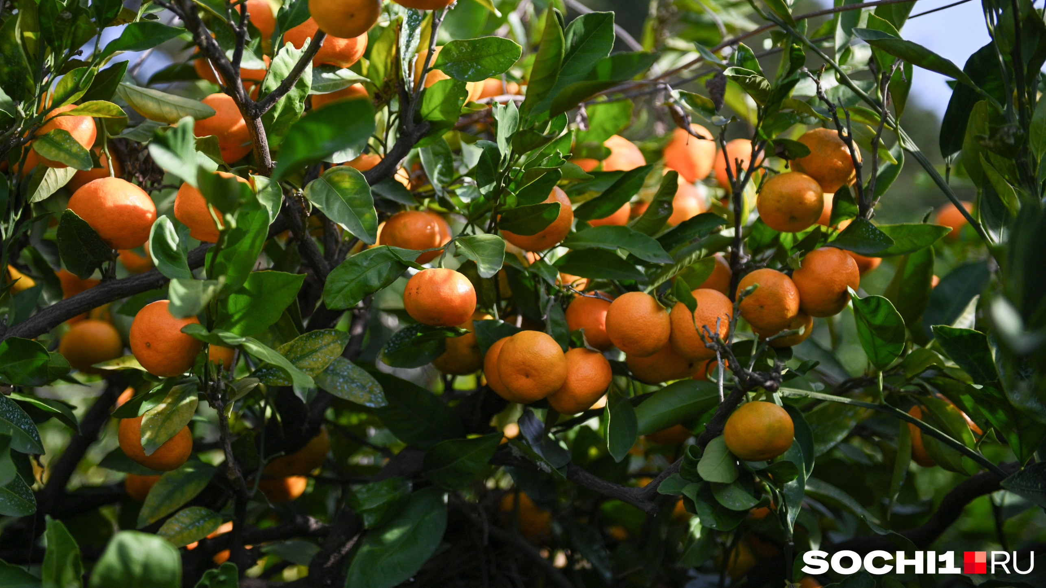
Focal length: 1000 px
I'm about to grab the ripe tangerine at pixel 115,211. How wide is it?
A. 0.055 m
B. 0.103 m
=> A
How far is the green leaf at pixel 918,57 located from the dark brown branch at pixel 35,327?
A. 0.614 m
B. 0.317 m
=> A
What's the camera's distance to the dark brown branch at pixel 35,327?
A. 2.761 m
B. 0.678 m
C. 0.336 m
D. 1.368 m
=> B
